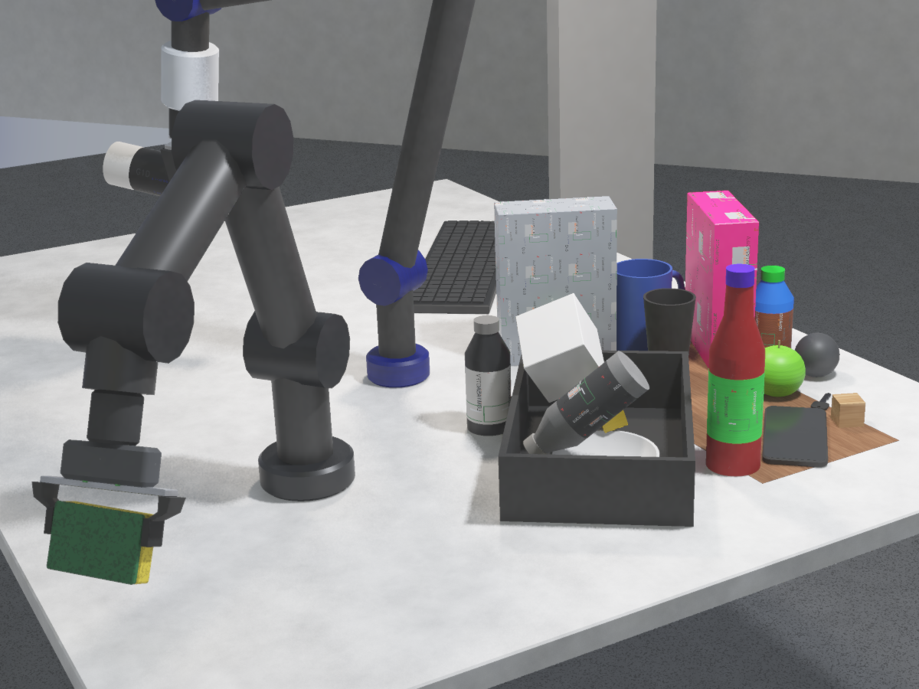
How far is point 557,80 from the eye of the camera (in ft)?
10.538

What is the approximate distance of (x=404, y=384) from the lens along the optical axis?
1.836 metres

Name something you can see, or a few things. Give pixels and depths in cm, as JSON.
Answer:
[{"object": "box", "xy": [558, 346], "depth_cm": 159.3}, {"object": "key", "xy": [822, 403], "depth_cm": 174.1}]

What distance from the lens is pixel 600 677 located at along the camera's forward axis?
232.1 centimetres

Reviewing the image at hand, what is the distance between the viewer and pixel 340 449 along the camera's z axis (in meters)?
1.591

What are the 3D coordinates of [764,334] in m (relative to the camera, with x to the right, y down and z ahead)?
(0.394, -0.012, 1.846)

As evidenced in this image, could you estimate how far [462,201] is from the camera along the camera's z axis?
2658 mm

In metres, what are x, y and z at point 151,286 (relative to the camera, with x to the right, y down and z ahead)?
(-0.262, -0.049, 1.214)

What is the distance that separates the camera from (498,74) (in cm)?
556.0

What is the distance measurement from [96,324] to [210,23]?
16.527ft

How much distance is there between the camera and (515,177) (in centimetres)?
530.7

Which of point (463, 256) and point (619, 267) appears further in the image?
point (463, 256)

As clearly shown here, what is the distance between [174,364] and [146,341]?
73.9 cm

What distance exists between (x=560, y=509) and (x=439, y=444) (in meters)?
0.240

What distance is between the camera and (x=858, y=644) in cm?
238.1

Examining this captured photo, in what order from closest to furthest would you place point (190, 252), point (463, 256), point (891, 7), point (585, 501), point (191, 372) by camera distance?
1. point (190, 252)
2. point (585, 501)
3. point (191, 372)
4. point (463, 256)
5. point (891, 7)

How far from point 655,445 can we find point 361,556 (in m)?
0.363

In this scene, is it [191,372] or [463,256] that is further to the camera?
[463,256]
